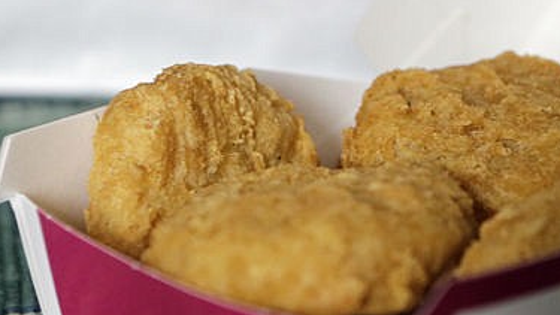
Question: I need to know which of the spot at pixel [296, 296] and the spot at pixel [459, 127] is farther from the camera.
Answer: The spot at pixel [459, 127].

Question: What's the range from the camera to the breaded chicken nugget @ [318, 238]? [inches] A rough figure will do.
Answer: ~12 in.

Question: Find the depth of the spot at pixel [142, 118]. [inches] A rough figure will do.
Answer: ~13 in.

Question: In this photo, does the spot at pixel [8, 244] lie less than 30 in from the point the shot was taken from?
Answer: Yes.

